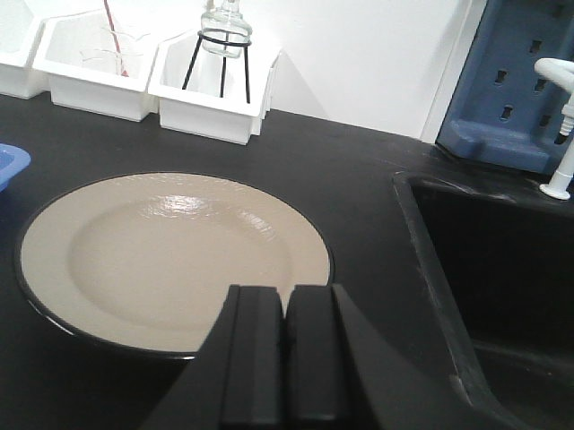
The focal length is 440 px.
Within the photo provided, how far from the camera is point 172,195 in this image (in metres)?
0.412

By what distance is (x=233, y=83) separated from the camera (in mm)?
774

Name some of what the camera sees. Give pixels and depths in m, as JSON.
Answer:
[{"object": "white tap", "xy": [567, 116], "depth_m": 0.636}, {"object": "sink basin", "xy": [502, 296], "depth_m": 0.724}, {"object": "blue rack", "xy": [529, 81], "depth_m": 0.754}, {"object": "tan disk", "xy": [171, 255], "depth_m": 0.362}]

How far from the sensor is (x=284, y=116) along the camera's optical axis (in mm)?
816

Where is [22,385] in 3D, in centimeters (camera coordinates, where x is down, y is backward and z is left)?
(11.1, -26.9, 15.7)

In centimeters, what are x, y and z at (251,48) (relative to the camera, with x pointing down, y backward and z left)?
(-26.9, -78.9, 6.1)

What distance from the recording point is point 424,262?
46.7 cm

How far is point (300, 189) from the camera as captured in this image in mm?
567

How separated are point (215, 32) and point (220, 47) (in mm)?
20

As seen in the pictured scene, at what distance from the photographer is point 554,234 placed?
671 mm

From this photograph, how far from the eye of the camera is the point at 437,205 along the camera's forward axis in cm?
66.5

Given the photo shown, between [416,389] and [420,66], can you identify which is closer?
[416,389]

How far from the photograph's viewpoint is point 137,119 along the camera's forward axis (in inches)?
25.71

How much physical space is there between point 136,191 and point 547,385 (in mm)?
716

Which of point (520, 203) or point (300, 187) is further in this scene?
point (520, 203)

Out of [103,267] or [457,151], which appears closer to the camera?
[103,267]

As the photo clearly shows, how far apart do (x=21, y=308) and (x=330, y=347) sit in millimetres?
305

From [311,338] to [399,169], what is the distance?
620 mm
